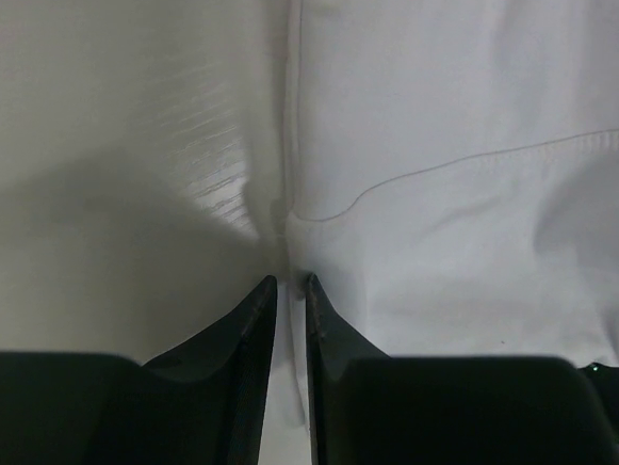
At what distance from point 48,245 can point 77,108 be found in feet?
0.116

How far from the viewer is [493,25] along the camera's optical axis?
0.162 m

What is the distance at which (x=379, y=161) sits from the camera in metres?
0.158

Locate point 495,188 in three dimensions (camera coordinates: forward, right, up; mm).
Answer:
(201, 89, 21)

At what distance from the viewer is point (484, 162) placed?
0.624 feet

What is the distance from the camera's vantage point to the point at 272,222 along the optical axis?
14.1cm

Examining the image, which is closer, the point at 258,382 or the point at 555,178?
the point at 258,382

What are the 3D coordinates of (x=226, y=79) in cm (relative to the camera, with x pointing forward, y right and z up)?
(11.6, -2.3, 4.3)

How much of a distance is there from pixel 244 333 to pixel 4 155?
6.8cm

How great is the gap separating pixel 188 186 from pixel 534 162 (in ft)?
0.560

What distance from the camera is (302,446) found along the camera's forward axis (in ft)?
0.640

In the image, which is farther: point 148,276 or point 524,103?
point 524,103

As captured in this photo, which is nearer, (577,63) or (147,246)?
(147,246)

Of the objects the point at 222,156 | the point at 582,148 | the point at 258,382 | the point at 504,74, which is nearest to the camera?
the point at 258,382

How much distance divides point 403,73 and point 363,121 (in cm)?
2.3

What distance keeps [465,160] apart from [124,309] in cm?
14.7

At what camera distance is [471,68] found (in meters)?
0.166

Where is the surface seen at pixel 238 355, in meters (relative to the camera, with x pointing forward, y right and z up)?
(0.080, -0.014, -0.024)

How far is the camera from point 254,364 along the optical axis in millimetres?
93

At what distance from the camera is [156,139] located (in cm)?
11.1

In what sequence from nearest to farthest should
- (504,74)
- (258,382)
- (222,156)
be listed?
1. (258,382)
2. (222,156)
3. (504,74)

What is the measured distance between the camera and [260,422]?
0.366ft

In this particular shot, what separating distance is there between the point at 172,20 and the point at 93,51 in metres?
0.021
